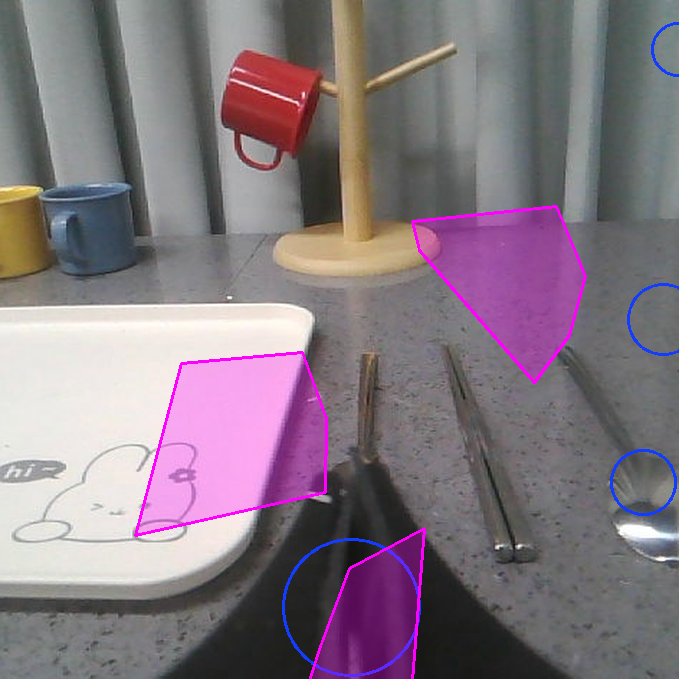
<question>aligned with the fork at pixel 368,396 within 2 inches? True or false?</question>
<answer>false</answer>
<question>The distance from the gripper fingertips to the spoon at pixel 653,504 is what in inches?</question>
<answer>7.9</answer>
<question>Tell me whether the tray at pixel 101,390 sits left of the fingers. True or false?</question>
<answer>true</answer>
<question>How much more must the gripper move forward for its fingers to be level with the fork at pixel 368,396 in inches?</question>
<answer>9.2</answer>
